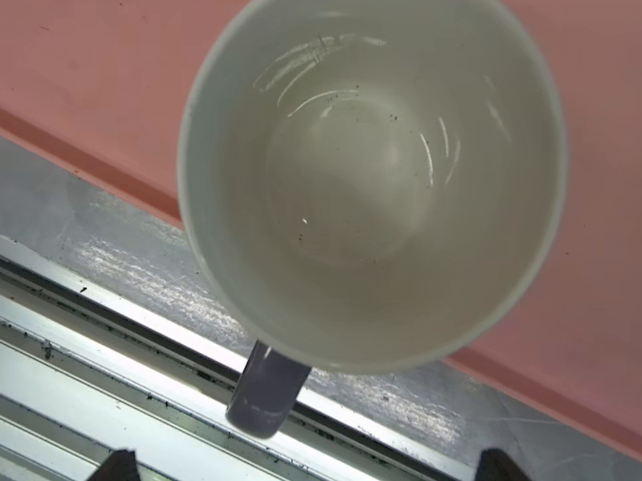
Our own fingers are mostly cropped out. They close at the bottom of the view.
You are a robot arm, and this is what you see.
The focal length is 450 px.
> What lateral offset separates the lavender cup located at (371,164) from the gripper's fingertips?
2.5 cm to the right
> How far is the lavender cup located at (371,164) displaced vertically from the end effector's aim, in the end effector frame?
2.6 cm up
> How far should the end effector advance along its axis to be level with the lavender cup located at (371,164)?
10.6 cm
